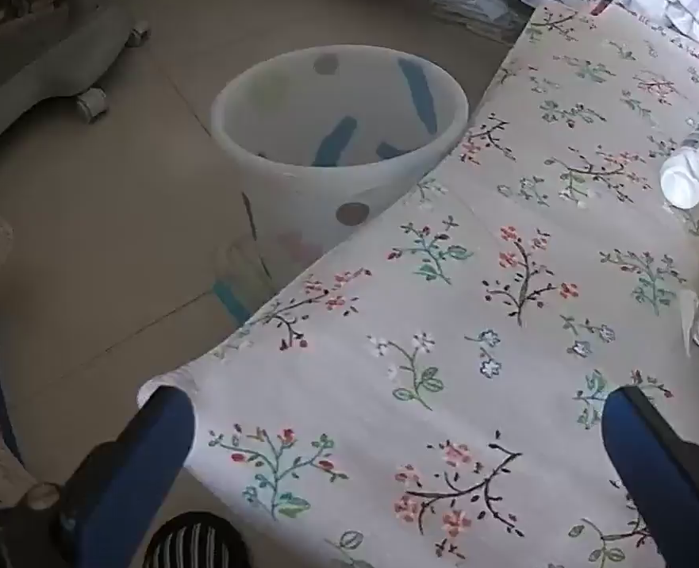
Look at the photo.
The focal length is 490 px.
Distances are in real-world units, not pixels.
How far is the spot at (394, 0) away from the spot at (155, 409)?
1236 mm
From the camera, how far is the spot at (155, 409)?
91 mm
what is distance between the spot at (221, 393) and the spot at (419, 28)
1029 mm
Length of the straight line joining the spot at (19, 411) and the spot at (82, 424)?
105 mm
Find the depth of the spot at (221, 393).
202 mm
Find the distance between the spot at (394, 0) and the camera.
1075 mm
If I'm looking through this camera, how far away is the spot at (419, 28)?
992 mm
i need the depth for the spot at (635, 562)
153 mm
